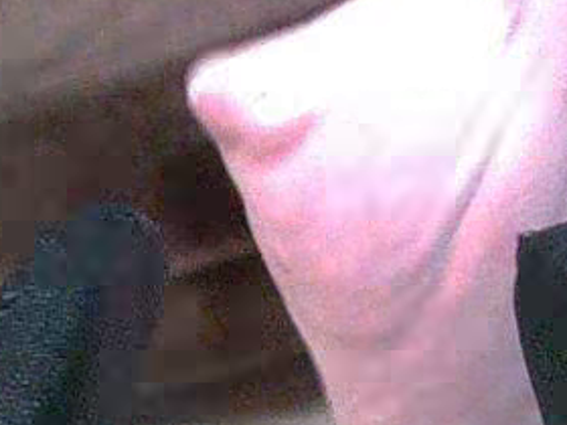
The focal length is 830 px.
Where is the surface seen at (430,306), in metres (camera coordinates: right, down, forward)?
(0.052, 0.033, 0.293)

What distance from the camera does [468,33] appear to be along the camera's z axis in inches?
10.48

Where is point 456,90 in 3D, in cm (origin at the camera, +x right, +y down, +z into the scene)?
(5.6, -3.9, 26.5)

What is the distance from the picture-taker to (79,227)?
89 millimetres

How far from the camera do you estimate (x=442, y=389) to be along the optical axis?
1.054ft

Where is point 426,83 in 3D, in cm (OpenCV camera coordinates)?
(4.6, -4.1, 26.5)

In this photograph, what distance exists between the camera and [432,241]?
10.89 inches

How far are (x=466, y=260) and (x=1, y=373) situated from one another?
23.1 centimetres

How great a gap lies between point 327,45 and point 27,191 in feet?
0.566

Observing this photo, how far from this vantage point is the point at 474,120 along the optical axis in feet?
0.873

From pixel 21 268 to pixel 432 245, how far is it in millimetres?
212

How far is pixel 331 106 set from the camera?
265 millimetres

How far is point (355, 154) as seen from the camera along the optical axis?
0.879 feet

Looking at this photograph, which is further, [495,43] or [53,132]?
[53,132]

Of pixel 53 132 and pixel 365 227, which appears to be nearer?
pixel 365 227

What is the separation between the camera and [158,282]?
9.9 centimetres

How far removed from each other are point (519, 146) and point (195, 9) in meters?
0.140

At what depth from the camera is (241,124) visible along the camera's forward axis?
273 mm

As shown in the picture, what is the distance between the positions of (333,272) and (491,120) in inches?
2.92

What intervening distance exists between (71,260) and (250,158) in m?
0.201
